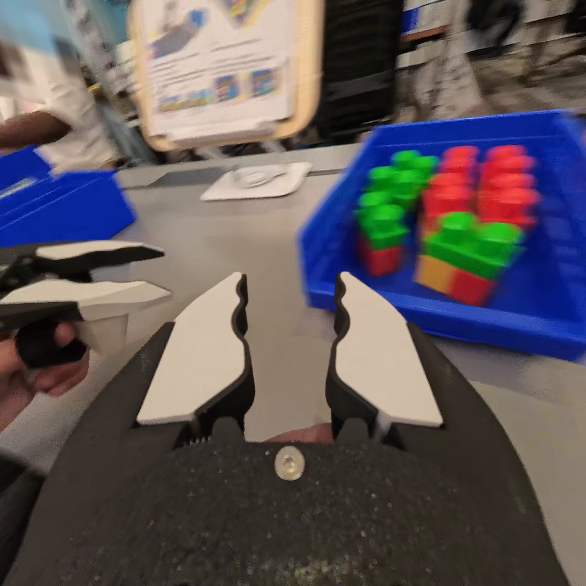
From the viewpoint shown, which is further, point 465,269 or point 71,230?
point 71,230

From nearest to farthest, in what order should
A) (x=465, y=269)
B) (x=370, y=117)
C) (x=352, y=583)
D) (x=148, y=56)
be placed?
(x=352, y=583) → (x=465, y=269) → (x=148, y=56) → (x=370, y=117)

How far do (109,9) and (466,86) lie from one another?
22.309ft

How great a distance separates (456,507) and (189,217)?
1.858 ft

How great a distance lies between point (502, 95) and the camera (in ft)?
9.254

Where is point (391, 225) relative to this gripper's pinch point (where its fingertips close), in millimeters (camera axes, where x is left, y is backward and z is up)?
(-100, -105, 59)

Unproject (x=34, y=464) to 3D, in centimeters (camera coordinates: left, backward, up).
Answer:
(22.8, -21.8, -15.1)

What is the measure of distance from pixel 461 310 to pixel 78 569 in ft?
0.720

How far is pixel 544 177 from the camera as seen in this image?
0.270 metres

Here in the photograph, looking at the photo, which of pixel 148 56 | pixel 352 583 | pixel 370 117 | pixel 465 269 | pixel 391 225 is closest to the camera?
pixel 352 583

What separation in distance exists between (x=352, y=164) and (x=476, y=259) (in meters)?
0.168

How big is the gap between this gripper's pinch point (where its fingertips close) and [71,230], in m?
0.514

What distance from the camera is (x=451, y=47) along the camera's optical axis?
1.637 m

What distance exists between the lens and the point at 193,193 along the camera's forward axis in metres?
0.602

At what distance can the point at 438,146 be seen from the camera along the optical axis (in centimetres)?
33.8

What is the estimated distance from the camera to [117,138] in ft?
4.142

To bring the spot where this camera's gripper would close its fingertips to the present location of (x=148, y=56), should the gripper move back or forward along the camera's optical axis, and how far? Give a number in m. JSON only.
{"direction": "forward", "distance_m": 0.294}

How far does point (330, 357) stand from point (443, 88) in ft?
8.223

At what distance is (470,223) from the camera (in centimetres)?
21.2

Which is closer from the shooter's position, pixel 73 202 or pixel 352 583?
pixel 352 583

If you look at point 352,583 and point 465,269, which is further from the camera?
point 465,269

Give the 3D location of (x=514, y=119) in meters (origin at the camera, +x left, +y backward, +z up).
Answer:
(-0.266, -0.296, 0.209)

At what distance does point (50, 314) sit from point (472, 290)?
0.328 m

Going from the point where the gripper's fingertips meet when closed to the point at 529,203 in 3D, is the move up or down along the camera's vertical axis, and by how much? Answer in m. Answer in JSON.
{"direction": "up", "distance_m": 0.071}

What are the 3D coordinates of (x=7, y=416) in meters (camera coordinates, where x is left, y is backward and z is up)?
(0.220, -0.189, -0.095)

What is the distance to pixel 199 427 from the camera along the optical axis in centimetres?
6.3

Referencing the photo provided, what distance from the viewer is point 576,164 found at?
222 millimetres
